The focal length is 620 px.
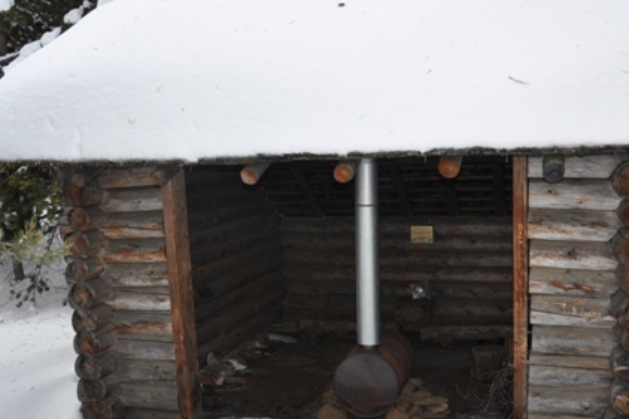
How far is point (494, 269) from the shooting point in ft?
31.9

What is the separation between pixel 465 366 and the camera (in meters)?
8.72

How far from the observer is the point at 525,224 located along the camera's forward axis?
5.29m

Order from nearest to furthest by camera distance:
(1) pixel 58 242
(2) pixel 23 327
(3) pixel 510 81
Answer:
(3) pixel 510 81
(2) pixel 23 327
(1) pixel 58 242

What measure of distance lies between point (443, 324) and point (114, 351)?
540 centimetres

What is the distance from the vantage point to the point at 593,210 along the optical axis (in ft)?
16.8

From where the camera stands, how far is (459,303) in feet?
32.8

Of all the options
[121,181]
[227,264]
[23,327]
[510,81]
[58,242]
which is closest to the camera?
[510,81]

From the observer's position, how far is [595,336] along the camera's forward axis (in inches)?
205

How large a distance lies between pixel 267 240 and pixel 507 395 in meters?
4.93

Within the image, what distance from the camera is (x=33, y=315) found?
41.7ft

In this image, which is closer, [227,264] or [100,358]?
[100,358]

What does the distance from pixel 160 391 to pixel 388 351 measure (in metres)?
2.52

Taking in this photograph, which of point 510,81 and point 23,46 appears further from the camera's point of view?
point 23,46

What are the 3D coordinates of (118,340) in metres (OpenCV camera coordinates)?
(-2.13, 1.44, 6.79)

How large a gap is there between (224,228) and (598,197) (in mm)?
5625

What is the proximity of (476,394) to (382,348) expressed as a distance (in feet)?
5.18

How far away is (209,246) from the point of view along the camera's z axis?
8916mm

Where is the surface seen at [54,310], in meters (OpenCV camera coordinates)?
(-5.37, 2.11, 12.99)

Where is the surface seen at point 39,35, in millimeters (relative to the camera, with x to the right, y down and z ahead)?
(-5834, -3698, 13653)

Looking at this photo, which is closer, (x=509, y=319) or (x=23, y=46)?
(x=509, y=319)

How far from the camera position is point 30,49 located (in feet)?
36.9

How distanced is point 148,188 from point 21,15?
7.28 meters
